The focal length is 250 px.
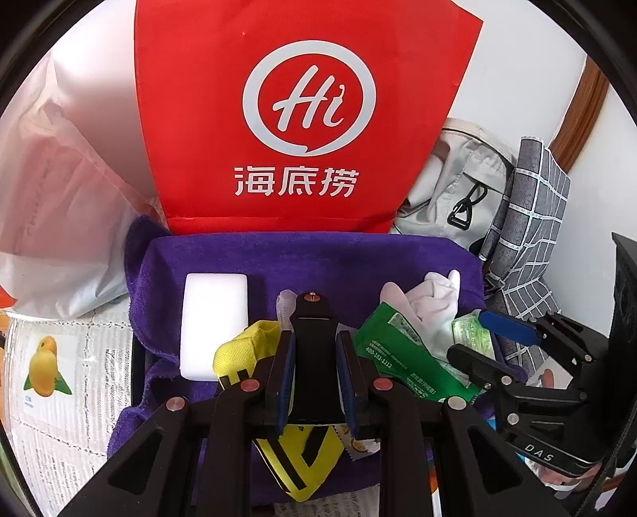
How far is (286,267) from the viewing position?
225mm

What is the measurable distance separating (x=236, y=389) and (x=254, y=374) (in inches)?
0.53

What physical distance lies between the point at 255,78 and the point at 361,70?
64 mm

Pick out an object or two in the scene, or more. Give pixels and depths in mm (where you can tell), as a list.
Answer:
- red paper bag (311,119): 135 mm
- white foam block (215,322): 156 mm
- white glove (430,302): 199 mm
- white plastic bag (59,219)
- green sachet (398,350): 179 mm
- yellow black-striped pouch (243,353): 110 mm

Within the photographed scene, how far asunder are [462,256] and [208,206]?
0.879 feet

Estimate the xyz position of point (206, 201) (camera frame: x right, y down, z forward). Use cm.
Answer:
(-8.6, -6.0, 17.4)

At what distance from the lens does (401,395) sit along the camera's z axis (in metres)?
0.072

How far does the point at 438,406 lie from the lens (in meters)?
0.070

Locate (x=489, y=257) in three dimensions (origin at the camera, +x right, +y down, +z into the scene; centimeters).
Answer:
(21.8, -2.3, 24.9)

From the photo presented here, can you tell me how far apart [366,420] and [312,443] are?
7.3 centimetres

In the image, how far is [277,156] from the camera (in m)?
0.155

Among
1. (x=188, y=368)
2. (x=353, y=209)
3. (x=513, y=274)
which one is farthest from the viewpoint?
(x=513, y=274)

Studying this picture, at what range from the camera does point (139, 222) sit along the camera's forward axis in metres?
0.172

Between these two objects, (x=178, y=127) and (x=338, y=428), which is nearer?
(x=178, y=127)

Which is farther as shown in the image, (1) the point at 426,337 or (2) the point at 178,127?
(1) the point at 426,337

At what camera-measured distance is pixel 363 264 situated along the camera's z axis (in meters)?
0.247

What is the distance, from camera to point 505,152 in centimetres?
18.8

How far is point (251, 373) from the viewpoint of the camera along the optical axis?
4.24 inches
